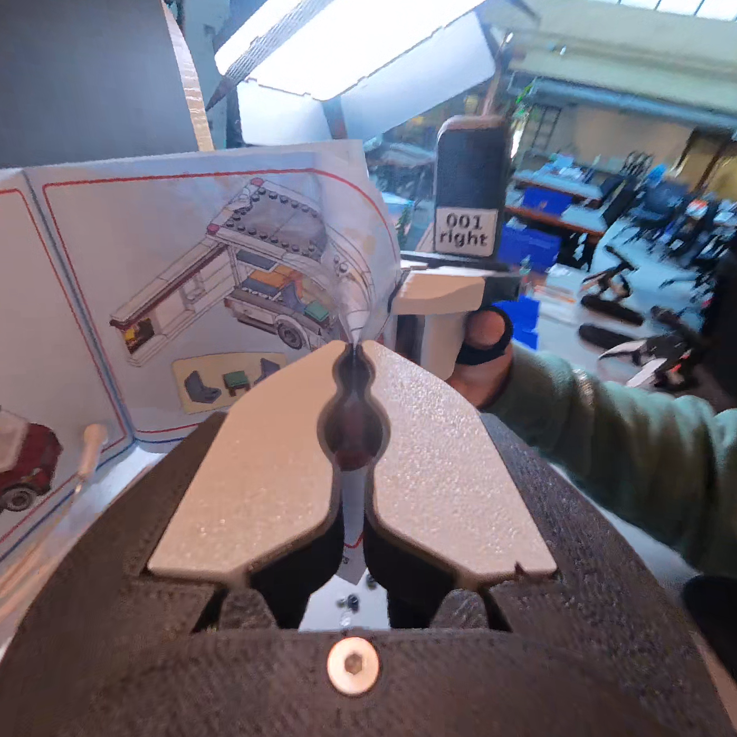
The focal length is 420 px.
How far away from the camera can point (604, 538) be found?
0.070 meters

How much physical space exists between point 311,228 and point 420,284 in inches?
2.01

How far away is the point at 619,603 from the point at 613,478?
1.175ft

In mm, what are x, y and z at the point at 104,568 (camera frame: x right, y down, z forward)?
(-40, 30, 62)

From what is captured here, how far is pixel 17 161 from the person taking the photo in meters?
0.155

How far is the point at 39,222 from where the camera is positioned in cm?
15.8

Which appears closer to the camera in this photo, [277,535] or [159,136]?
[277,535]

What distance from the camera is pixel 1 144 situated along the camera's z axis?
5.92 inches

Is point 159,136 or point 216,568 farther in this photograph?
point 159,136

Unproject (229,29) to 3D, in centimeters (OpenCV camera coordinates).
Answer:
(-15.5, -37.5, 47.2)

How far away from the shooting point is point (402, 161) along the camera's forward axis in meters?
4.000

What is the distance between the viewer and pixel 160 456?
0.686 feet

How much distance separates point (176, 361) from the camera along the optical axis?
19.2 centimetres

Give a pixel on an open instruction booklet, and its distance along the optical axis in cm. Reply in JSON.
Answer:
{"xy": [156, 285], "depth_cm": 18.0}

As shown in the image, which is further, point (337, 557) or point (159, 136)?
point (159, 136)

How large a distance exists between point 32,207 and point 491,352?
214 mm

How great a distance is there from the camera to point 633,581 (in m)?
0.064

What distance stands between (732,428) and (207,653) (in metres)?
0.474
